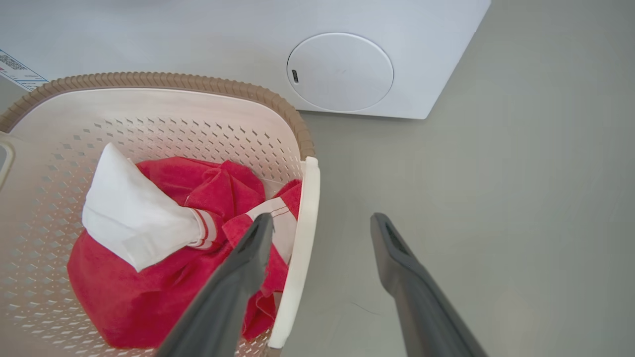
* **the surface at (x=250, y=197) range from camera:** 25 cm
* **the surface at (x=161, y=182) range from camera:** 24 cm
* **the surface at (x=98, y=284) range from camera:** 18 cm
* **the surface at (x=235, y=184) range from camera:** 25 cm
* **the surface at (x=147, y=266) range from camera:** 17 cm
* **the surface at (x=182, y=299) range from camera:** 20 cm
